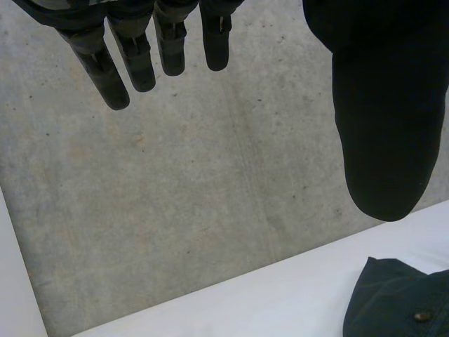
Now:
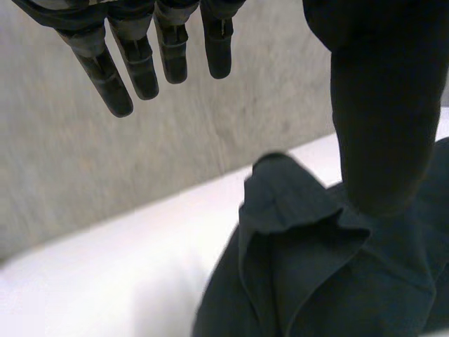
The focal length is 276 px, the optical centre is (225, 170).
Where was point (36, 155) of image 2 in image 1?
[102, 237]
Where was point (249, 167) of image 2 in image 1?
[300, 255]
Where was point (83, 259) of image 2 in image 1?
out of view
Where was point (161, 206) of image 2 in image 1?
[209, 293]
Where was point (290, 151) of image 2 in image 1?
[343, 239]
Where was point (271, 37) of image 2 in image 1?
[319, 130]
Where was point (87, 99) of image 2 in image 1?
[151, 188]
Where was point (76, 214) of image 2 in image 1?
[128, 296]
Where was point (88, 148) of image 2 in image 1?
[146, 232]
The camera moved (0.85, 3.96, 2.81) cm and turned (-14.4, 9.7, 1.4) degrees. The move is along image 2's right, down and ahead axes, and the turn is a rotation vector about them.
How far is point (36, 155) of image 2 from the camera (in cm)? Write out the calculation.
Match in image 1: (102, 237)
Lens distortion: small
Corrected for the turn = (102, 237) rotated by (14.4, -9.7, -1.4) degrees = (47, 173)
Disparity in y = 173 - 155 = 18 px
Pixels from centre = 173 - 170 = 3 px
Depth = (focal length * move down - pixels from centre * move ahead) / disparity = (276 * 3.96 - 3 * 2.81) / 18 = (1092.96 - 8.43) / 18 = 1084.53 / 18 = 60.3 cm
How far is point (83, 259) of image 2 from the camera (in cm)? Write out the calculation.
Match in image 1: out of view, so can't triangulate
Depth by eye: about 53.2 cm
